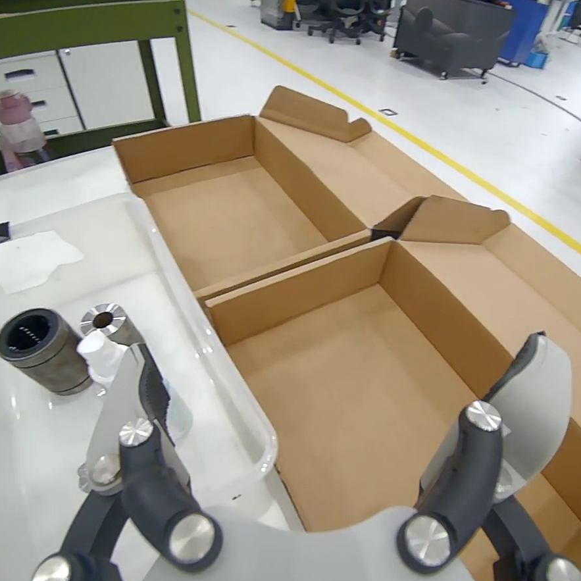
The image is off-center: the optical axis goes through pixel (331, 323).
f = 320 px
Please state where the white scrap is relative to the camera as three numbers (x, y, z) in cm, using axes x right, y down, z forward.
[-28.6, -6.3, 29.4]
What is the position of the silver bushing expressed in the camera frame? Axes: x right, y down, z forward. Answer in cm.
[-20.6, -0.4, 28.9]
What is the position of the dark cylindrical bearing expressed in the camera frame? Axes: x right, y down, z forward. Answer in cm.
[-22.3, 2.1, 24.0]
